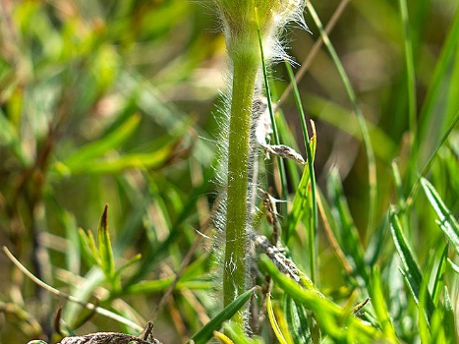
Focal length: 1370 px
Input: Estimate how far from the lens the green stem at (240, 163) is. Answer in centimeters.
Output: Seen from the camera, the green stem at (240, 163) lies at a depth of 24.3 centimeters.
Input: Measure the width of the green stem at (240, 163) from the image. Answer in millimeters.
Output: The width of the green stem at (240, 163) is 5 millimeters.
